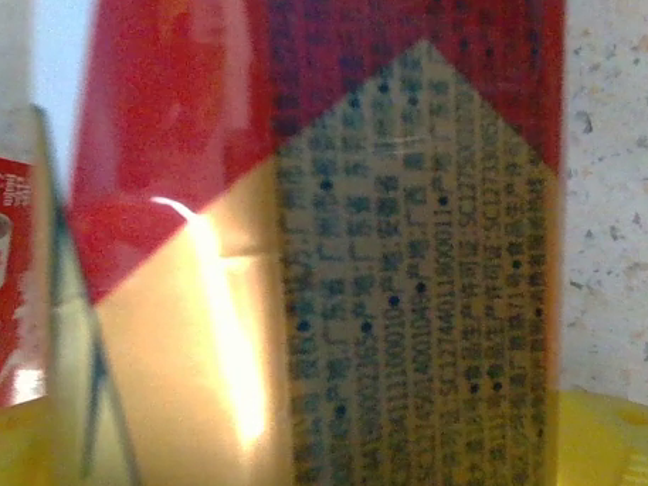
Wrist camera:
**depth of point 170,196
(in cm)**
Around 5.3cm.

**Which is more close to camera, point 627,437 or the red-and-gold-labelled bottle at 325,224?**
The red-and-gold-labelled bottle at 325,224 is in front.

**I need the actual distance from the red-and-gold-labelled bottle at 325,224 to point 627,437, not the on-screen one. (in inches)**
It's about 2.1in.

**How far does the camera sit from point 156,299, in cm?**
5.5cm.

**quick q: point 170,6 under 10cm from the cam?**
Yes.

